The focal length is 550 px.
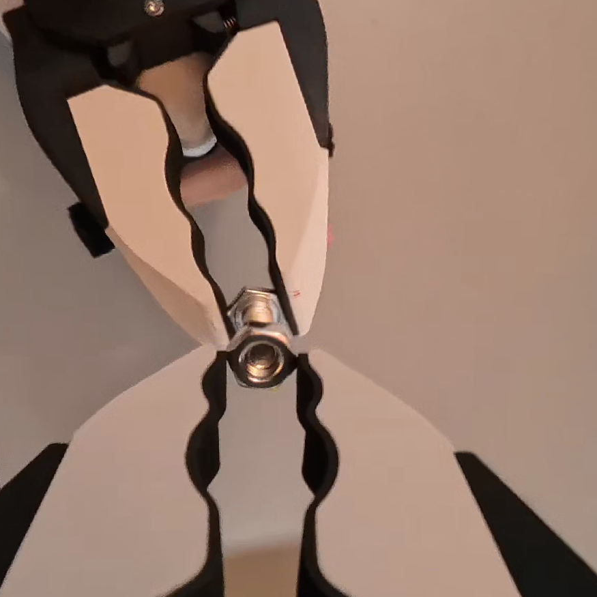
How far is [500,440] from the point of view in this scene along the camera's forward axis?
365mm

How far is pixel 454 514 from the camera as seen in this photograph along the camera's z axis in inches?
3.17

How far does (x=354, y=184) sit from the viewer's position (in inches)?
13.26

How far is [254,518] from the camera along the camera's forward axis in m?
0.339

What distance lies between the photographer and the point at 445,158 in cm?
34.5

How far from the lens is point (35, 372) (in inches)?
12.19

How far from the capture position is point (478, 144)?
0.348 m

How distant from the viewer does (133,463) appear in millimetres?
87
